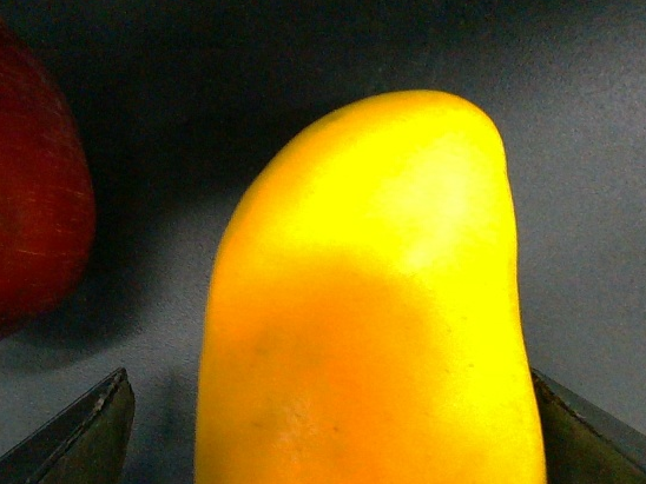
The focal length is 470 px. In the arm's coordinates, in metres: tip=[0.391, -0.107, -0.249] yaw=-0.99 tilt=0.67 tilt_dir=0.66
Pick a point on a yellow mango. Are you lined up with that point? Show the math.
Yellow mango: at (371, 340)
Going straight down, the gripper lands at: (314, 380)
Offset right in the image ≈ 0.007 m
Offset up in the image ≈ 0.009 m
Image right, in the arm's axes = (cos(yaw), sin(yaw)) = (cos(-0.99), sin(-0.99)) = (0.549, -0.836)
Image up, in the arm's axes = (-sin(yaw), cos(yaw)) = (0.836, 0.549)
Move = offset right * image right + offset up * image up = 0.007 * (0.549, -0.836) + 0.009 * (0.836, 0.549) = (0.011, -0.001) m
New position = tip + move = (0.391, -0.107) + (0.011, -0.001) = (0.402, -0.108) m
Distance to move = sqrt(0.011^2 + (-0.001)^2) = 0.011 m
Lined up (within 0.02 m)? 0.011 < 0.02, so yes
